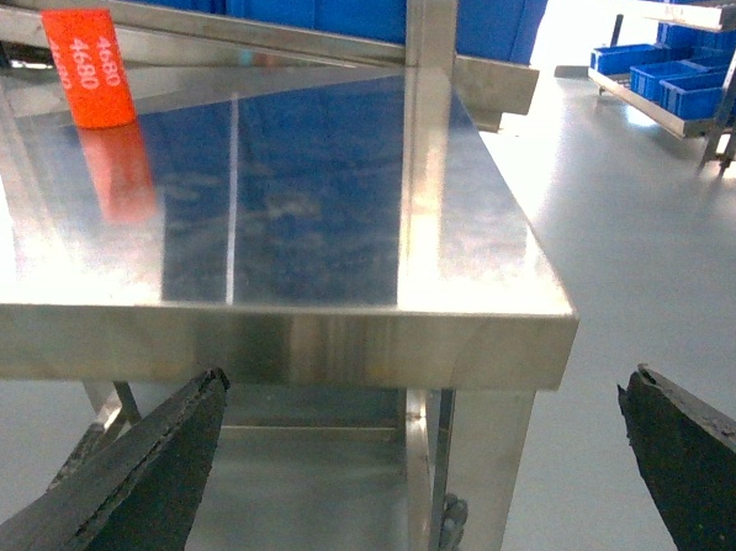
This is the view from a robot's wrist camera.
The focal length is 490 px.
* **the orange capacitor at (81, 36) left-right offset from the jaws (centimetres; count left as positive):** 23.1
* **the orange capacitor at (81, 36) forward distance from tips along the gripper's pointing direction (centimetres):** 32.3
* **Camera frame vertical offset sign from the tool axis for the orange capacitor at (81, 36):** up
